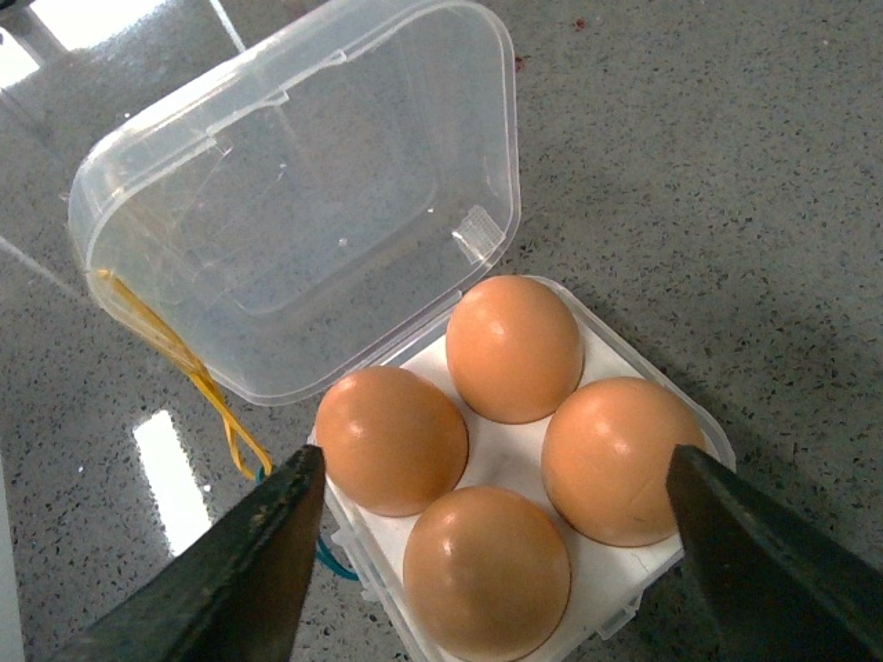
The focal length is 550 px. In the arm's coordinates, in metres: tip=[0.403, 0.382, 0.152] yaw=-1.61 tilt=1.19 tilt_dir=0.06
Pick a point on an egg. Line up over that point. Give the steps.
Egg: pixel (614, 433)
Spot straight below the gripper: (512, 521)
Gap right in the picture ≈ 0.026 m
Gap up in the picture ≈ 0.017 m
Picture right, in the arm's axes = (cos(yaw), sin(yaw)) = (cos(-1.61), sin(-1.61)) = (-0.039, -0.999)
Picture up, in the arm's axes = (-sin(yaw), cos(yaw)) = (0.999, -0.039)
Move = gap right × picture right + gap up × picture up = 0.026 × (-0.039, -0.999) + 0.017 × (0.999, -0.039) = (0.016, -0.027) m
Goal = tip + move = (0.403, 0.382) + (0.016, -0.027) = (0.419, 0.355) m
Length of the move = √(0.016² + (-0.027)²) = 0.031 m
Lined up already (within 0.02 m)? 0.031 ≥ 0.02, so no
